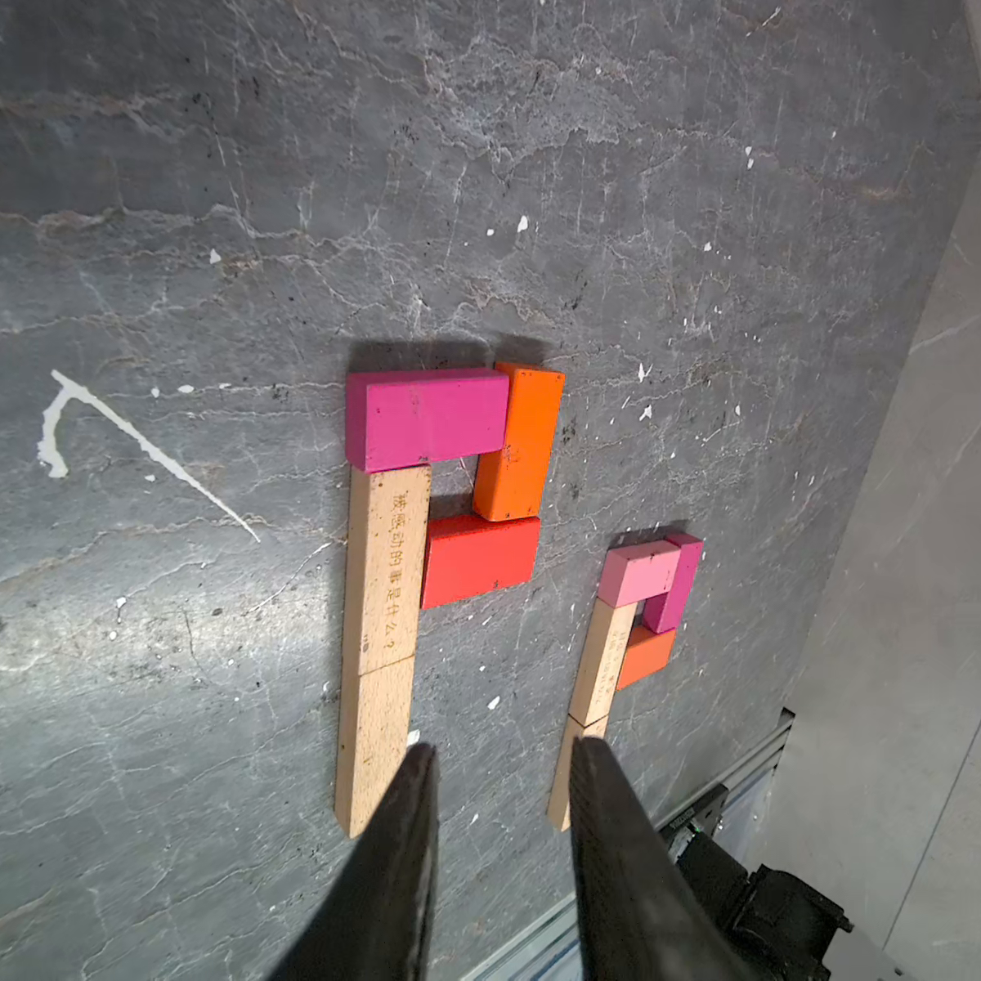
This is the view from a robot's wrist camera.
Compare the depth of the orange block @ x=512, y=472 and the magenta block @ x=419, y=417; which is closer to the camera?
magenta block
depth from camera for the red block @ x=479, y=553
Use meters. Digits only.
0.226
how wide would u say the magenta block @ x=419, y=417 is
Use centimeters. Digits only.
3.0
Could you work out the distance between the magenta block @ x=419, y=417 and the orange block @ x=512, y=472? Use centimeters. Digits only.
5.2
